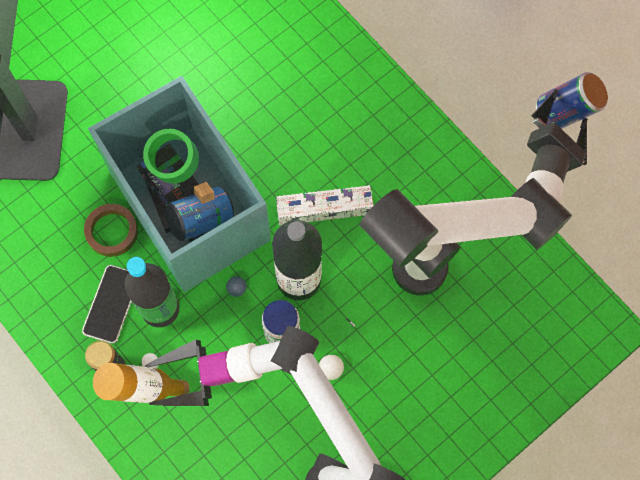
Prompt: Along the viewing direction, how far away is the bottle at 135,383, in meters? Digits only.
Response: 1.77

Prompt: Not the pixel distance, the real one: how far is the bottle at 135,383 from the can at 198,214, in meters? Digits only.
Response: 0.36

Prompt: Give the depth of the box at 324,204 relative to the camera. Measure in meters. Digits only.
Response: 2.13

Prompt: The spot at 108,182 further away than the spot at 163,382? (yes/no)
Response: yes

